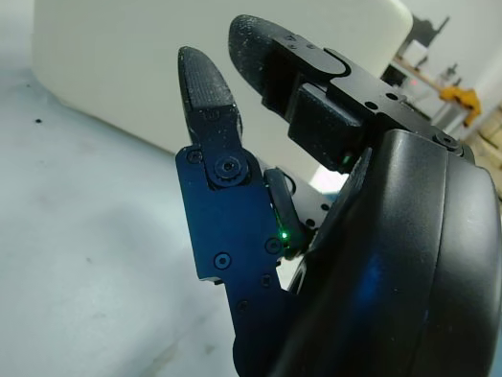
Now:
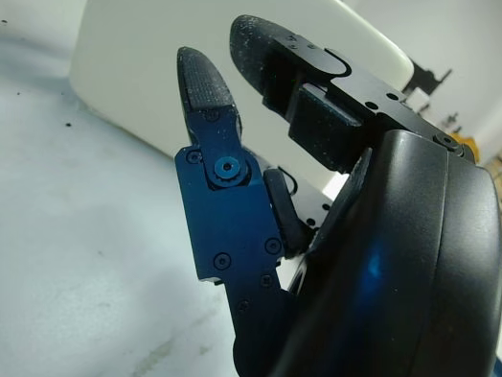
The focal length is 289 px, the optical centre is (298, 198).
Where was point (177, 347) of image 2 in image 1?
[181, 350]
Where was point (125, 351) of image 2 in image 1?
[127, 361]
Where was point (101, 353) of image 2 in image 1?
[101, 367]
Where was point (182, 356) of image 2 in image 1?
[187, 359]
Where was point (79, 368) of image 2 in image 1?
out of view
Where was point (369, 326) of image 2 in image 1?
on the gripper
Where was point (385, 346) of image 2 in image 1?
on the gripper
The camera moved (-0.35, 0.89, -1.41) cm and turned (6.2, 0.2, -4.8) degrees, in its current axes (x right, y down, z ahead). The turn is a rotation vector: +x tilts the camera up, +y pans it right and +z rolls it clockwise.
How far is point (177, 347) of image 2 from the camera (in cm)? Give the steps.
Match in image 1: (181, 350)
Lens distortion: small
Without the rotation = (181, 350) rotated by (-6.2, -0.2, 4.8) degrees = (158, 381)
Parallax in y = 381 - 347 = 34 px
Pixels from centre = 381 - 198 = 183 px
Depth = (focal length * move down - pixels from centre * move ahead) / parallax = (289 * 0.89 - 183 * (-1.41)) / 34 = (257.21 - (-258.03)) / 34 = 515.24 / 34 = 15.2 cm
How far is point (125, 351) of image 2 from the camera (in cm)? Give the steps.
Match in image 1: (127, 361)
Lens distortion: small
Without the rotation = (127, 361) rotated by (-6.2, -0.2, 4.8) degrees = (99, 389)
Parallax in y = 389 - 351 = 38 px
Pixels from centre = 389 - 198 = 191 px
Depth = (focal length * move down - pixels from centre * move ahead) / parallax = (289 * 0.89 - 191 * (-1.41)) / 38 = (257.21 - (-269.31)) / 38 = 526.52 / 38 = 13.9 cm
